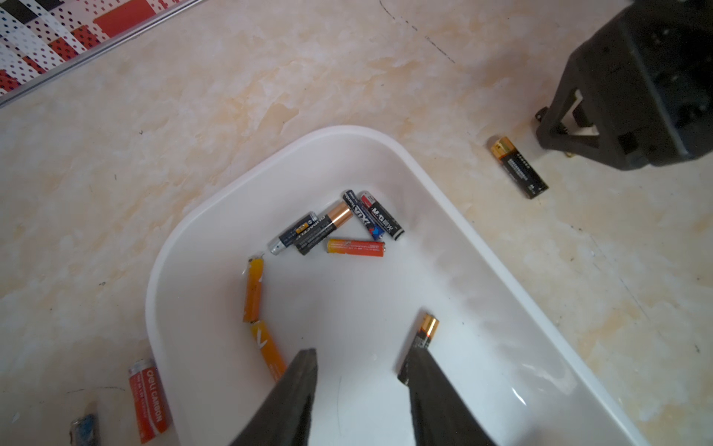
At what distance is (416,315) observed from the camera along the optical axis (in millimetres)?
175

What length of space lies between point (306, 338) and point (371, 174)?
12.1cm

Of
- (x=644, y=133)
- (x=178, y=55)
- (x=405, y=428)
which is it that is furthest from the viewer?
(x=178, y=55)

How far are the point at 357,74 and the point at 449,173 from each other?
5.11 inches

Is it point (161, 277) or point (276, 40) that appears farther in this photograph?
point (276, 40)

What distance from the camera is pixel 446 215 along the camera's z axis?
132mm

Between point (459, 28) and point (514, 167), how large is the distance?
15.3 centimetres

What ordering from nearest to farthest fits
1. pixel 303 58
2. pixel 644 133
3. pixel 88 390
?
pixel 644 133 → pixel 88 390 → pixel 303 58

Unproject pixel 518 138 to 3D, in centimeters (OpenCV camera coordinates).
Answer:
(13.4, -6.4, 20.9)

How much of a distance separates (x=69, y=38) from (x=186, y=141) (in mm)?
259

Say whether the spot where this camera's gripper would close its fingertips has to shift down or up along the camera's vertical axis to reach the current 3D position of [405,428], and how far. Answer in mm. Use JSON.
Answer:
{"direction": "down", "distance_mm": 72}

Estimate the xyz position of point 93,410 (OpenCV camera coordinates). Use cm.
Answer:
(-19.4, 13.0, 18.2)

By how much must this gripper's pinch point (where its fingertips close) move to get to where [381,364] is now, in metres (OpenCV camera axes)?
(0.015, 0.041, 0.073)

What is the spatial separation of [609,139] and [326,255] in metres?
0.182

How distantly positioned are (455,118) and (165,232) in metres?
0.271

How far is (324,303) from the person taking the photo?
183mm

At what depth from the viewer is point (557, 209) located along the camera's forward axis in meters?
0.189

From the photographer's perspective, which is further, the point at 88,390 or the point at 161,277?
the point at 88,390

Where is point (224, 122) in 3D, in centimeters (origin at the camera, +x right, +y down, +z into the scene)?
(-13.3, -9.1, 24.6)

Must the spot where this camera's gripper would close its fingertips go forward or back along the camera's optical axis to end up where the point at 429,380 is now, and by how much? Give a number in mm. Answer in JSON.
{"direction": "back", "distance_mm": 21}

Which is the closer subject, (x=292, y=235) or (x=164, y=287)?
(x=164, y=287)

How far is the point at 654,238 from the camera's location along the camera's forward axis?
0.580 ft

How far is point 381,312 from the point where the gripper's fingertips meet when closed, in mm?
85

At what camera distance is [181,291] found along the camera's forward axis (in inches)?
5.80

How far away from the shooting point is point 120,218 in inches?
8.93

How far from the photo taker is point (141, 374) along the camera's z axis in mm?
175

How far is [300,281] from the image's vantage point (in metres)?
0.189
